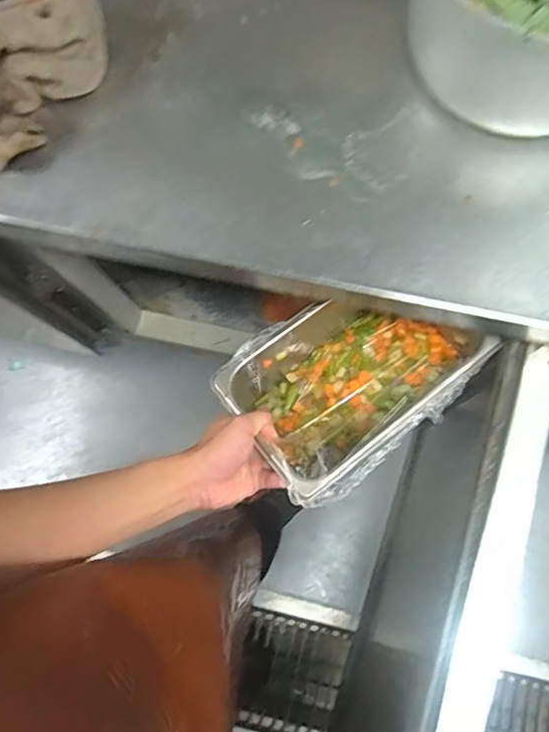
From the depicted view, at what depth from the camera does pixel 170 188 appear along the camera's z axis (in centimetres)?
50.0

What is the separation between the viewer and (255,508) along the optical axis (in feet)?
3.76

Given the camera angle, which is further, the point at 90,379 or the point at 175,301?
the point at 90,379

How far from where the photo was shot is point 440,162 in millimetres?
489

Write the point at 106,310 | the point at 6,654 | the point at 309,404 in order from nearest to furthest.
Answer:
1. the point at 6,654
2. the point at 309,404
3. the point at 106,310

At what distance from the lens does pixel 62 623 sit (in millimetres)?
391

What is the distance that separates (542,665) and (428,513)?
1.527 ft

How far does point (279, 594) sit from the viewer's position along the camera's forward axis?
1.23 metres

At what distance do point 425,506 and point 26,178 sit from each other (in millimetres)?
826

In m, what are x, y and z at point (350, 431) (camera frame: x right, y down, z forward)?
(0.087, 0.072, 0.633)

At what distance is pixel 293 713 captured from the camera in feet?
3.88

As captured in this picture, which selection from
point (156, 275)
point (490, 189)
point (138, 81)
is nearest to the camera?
point (490, 189)

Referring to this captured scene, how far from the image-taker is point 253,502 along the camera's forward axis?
115.3 cm

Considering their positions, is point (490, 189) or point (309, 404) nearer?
point (490, 189)

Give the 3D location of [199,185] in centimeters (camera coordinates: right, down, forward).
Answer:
(-6.4, -15.8, 50.0)

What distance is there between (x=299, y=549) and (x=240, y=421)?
2.653ft

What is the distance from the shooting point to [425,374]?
0.64 m

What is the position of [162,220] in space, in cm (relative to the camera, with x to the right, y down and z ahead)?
(-9.4, -12.5, 49.4)

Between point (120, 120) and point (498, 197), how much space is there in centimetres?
34.6

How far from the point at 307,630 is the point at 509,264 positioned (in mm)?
995

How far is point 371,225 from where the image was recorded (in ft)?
1.57

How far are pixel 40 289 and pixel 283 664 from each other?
0.89 meters

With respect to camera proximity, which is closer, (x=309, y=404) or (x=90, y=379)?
(x=309, y=404)
